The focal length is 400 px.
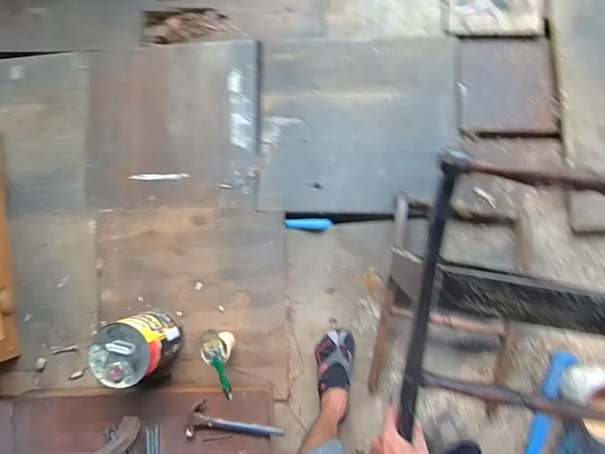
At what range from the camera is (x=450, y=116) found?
48.71 inches

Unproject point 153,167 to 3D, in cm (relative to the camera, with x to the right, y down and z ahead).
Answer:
(-48.2, -19.1, 131.2)

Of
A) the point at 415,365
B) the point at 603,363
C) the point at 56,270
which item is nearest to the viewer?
the point at 415,365

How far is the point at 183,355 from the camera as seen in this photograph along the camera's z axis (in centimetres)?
124.4

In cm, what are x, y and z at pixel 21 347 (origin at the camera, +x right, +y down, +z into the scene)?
(-89.5, 38.3, 130.7)

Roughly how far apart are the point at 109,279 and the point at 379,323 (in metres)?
0.852

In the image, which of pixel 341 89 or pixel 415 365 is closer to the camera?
pixel 415 365

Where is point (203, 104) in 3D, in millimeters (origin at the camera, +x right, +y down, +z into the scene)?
(-317, -392, 1296)

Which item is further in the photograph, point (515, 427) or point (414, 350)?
point (515, 427)

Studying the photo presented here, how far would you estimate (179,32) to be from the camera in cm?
139.4

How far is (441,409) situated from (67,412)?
1112mm

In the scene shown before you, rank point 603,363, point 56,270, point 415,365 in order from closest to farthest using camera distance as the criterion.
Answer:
point 415,365
point 603,363
point 56,270

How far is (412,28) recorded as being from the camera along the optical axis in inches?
50.95

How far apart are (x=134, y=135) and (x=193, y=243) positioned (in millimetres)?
417

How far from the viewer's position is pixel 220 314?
1238 mm

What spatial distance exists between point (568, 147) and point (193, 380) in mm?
1303

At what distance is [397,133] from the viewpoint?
4.023 ft

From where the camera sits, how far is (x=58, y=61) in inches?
54.51

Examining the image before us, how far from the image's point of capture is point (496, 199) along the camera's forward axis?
120.6 cm

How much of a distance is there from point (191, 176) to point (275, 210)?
291mm

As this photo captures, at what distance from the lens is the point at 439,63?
4.096 feet

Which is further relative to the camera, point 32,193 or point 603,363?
point 32,193

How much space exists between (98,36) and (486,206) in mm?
1386
